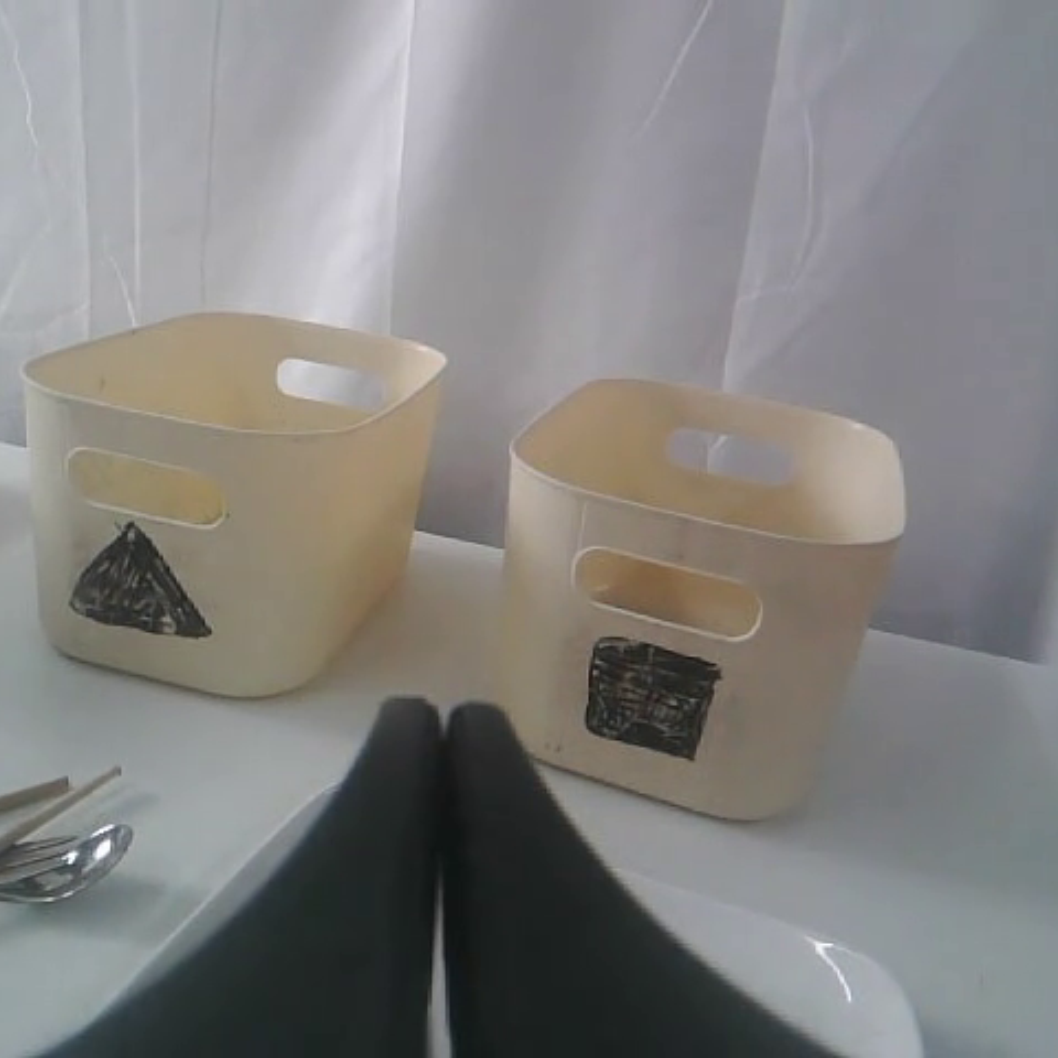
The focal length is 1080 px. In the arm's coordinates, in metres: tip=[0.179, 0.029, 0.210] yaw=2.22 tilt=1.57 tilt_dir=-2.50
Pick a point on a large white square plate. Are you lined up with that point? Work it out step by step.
Large white square plate: pixel (776, 979)
Going straight down, the gripper lands: below the picture
Gap right in the picture ≈ 0.145 m
Gap up in the picture ≈ 0.214 m
Picture right, in the arm's axes = (cos(yaw), sin(yaw)) = (cos(2.22), sin(2.22)) = (-0.605, 0.797)
Picture up, in the arm's axes = (-sin(yaw), cos(yaw)) = (-0.797, -0.605)
Move = gap right · picture right + gap up · picture up = 0.145 · (-0.605, 0.797) + 0.214 · (-0.797, -0.605) = (-0.258, -0.014) m
Target = tip + move = (0.179, 0.029) + (-0.258, -0.014) = (-0.079, 0.015) m
Length of the move = √((-0.258)² + (-0.014)²) = 0.258 m
Lined up (within 0.02 m)? 0.258 ≥ 0.02, so no
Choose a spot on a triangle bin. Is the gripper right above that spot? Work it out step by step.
Triangle bin: pixel (228, 488)
Going straight down, the gripper lands: below the picture
Gap right in the picture ≈ -0.084 m
Gap up in the picture ≈ 0.359 m
Picture right, in the arm's axes = (cos(yaw), sin(yaw)) = (cos(2.22), sin(2.22)) = (-0.605, 0.797)
Picture up, in the arm's axes = (-sin(yaw), cos(yaw)) = (-0.797, -0.605)
Move = gap right · picture right + gap up · picture up = -0.084 · (-0.605, 0.797) + 0.359 · (-0.797, -0.605) = (-0.235, -0.284) m
Target = tip + move = (0.179, 0.029) + (-0.235, -0.284) = (-0.056, -0.255) m
Length of the move = √((-0.235)² + (-0.284)²) = 0.369 m
Lined up (within 0.02 m)? 0.369 ≥ 0.02, so no
